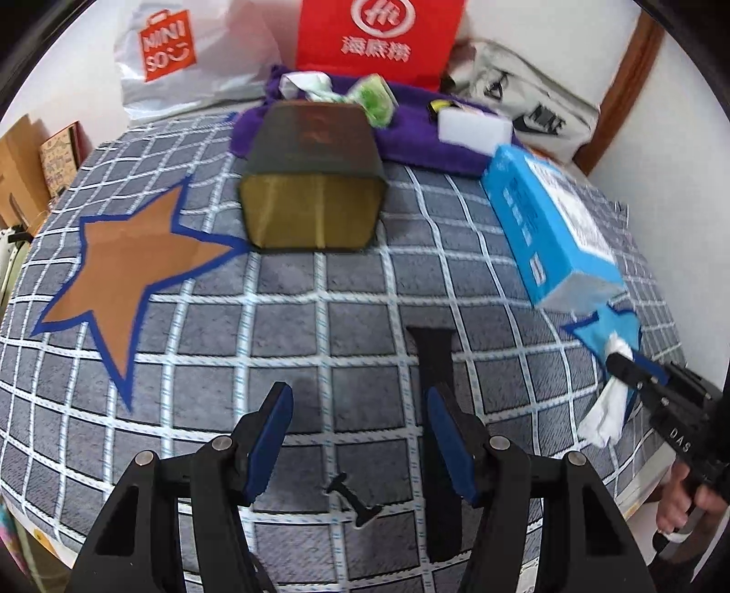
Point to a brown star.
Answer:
[132,269]

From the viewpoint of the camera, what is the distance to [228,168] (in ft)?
0.66

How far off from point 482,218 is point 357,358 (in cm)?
17.7

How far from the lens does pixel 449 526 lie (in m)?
0.11

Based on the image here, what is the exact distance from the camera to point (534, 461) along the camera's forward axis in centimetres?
6.7

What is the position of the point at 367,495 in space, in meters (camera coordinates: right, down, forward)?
(0.004, 0.085, 0.115)

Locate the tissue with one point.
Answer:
(607, 410)

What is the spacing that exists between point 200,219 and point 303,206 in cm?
9.2

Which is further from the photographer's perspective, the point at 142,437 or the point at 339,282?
the point at 339,282

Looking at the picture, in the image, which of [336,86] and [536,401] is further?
[336,86]

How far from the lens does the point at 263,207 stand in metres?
0.14

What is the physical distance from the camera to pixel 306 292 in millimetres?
160

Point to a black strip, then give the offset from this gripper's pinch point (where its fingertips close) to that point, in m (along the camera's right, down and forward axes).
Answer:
[431, 356], offset (0.040, -0.013, 0.024)

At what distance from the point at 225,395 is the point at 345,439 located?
6.3 cm

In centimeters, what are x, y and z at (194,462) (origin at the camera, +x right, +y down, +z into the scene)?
(-4.7, 4.1, 6.1)

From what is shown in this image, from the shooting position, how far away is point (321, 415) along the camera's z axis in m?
0.13

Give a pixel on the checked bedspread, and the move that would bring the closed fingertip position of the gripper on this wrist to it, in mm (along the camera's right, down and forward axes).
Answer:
(273, 328), offset (-46, -29, 15)

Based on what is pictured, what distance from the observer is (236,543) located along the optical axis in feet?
0.13

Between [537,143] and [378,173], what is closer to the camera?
[378,173]

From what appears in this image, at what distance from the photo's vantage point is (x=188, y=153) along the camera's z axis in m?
0.21

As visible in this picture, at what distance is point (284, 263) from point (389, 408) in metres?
0.11

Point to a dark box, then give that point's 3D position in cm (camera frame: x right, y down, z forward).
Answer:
(315, 182), at (-2.3, -6.7, 12.7)
